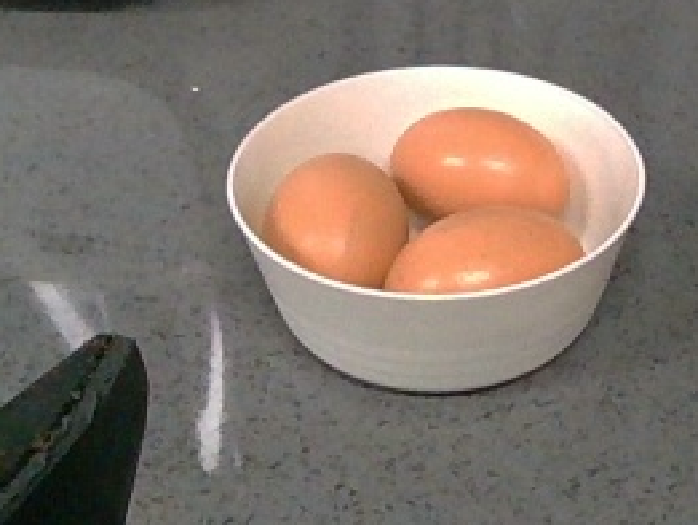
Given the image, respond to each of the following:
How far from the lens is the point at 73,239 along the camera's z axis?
37.1 centimetres

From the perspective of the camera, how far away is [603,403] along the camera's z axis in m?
0.292

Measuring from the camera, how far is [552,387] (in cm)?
29.8

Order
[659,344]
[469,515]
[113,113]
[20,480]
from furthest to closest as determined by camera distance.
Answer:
[113,113], [659,344], [469,515], [20,480]

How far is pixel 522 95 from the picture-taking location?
341 mm

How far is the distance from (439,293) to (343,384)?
0.154 ft

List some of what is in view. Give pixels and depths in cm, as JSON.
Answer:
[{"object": "white bowl", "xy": [445, 333], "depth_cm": 27.3}, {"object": "topmost egg", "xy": [474, 162], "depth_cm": 32.3}]

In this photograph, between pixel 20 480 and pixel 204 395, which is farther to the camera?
pixel 204 395

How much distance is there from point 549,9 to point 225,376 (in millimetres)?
272

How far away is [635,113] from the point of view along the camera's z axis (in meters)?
0.415

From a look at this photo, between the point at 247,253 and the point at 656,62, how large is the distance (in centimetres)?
20.7

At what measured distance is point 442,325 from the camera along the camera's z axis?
27.0 cm

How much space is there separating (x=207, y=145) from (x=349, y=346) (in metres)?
0.150

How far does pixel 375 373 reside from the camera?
0.970ft

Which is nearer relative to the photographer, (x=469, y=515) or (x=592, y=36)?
(x=469, y=515)

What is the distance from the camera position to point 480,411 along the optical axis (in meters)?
0.293

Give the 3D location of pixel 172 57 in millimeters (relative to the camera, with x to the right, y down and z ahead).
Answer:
(-78, -91, 475)

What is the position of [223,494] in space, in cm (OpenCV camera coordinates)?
(-3.0, 5.7, 27.9)
